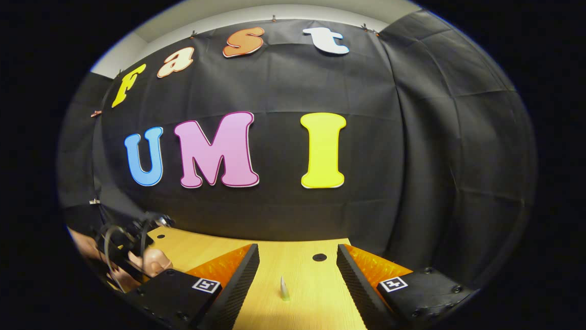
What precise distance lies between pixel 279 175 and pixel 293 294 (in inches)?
18.39

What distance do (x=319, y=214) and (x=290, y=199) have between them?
14.6 cm

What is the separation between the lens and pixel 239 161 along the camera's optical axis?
575 mm

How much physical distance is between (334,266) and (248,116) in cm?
69.2

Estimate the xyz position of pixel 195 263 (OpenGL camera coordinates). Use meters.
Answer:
(-0.400, -0.443, -0.454)

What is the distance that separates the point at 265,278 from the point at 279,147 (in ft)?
1.730

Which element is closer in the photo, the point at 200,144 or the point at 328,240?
the point at 200,144

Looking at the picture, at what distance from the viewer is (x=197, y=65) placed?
20.84 inches

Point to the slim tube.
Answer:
(284,289)

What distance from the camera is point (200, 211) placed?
623mm

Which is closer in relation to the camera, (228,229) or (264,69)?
(264,69)

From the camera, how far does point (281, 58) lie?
1.797 ft

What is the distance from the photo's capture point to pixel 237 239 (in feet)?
2.221

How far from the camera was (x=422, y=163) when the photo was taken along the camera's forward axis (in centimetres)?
53.3

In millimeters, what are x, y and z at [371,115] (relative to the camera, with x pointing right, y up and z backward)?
(319, 236, -583)

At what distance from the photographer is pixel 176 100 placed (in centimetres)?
53.6

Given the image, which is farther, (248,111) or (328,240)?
(328,240)

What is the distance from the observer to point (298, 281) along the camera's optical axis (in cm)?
39.3
